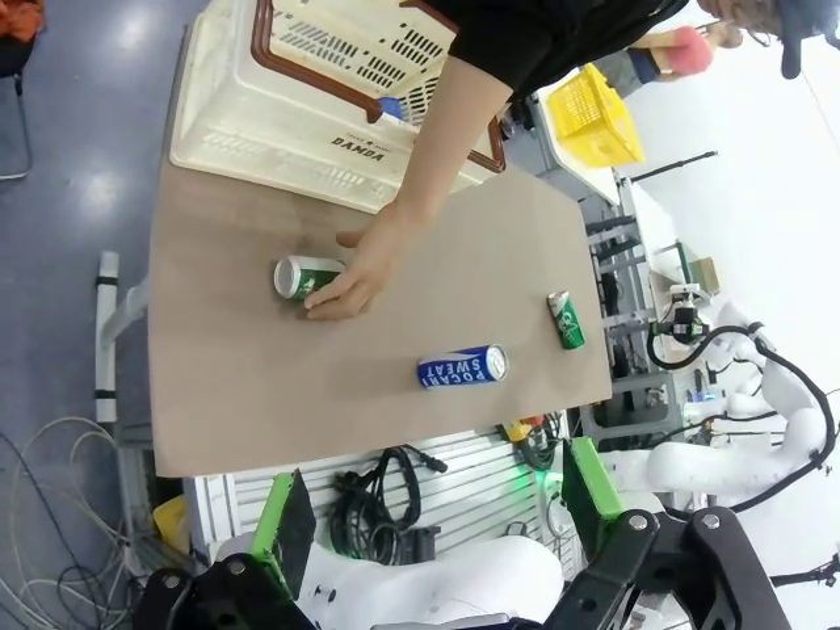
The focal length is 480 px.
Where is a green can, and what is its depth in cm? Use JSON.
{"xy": [298, 274], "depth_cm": 53.4}
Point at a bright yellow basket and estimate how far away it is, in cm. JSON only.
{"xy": [593, 121], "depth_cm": 128.0}
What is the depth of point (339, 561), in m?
0.561
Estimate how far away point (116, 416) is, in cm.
103.0
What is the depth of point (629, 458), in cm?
107.0
